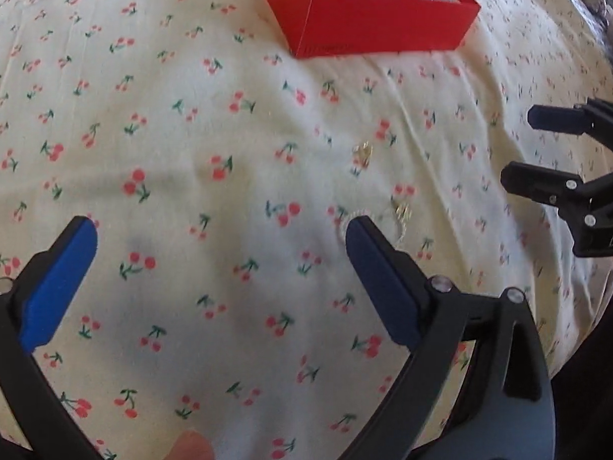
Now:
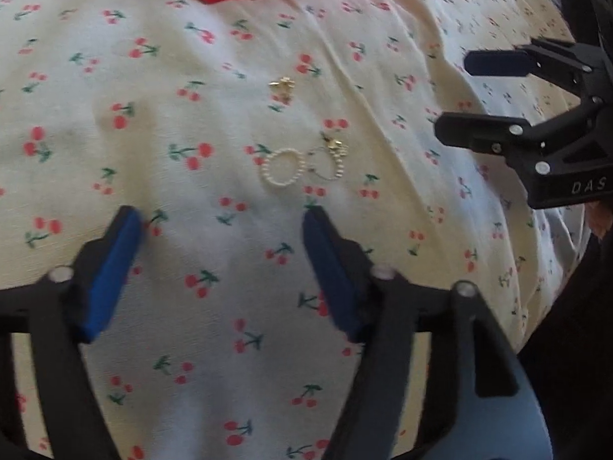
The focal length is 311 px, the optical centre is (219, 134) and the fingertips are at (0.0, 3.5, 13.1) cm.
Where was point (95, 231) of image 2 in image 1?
[187, 271]
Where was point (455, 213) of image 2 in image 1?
[493, 277]
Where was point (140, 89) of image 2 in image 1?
[238, 145]
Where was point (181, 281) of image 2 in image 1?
[262, 321]
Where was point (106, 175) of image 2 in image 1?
[202, 222]
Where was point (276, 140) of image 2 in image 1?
[353, 203]
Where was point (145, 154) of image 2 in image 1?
[241, 208]
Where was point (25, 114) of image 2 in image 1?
[125, 154]
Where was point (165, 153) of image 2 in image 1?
[259, 209]
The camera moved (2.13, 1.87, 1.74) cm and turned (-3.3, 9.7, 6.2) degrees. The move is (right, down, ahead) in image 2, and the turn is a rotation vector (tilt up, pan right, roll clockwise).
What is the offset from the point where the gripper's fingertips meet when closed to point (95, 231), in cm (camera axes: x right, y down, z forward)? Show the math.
In image 1: (187, 271)
Lens distortion: too large to triangulate
Depth ~ 11.8 cm
Right of the camera ~ -5.2 cm
Down from the camera ~ 4.0 cm
From the fingertips = (right, down, depth) - fingertips = (-5.2, 4.0, 11.8) - (0.0, 3.5, 13.1) = (-5.2, 0.5, -1.3) cm
Between the fingers? no
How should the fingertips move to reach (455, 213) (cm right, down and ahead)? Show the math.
In image 1: (493, 277)
Lens distortion: too large to triangulate
Depth ~ 13.4 cm
Right of the camera ~ 13.4 cm
Down from the camera ~ 4.5 cm
From the fingertips = (right, down, depth) - fingertips = (13.4, 4.5, 13.4) - (0.0, 3.5, 13.1) = (13.4, 1.0, 0.3) cm
Between the fingers? no
